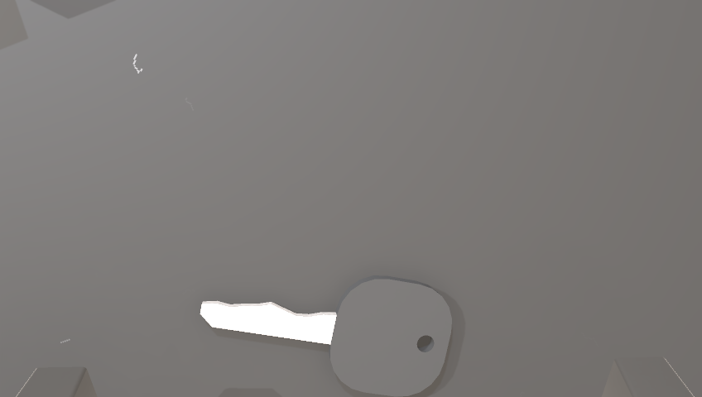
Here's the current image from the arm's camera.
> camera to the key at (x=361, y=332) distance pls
13.2cm.
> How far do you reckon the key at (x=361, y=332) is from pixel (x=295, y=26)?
6.8cm.
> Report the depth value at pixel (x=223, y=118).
12.5cm.
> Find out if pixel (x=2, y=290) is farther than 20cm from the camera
Nope.
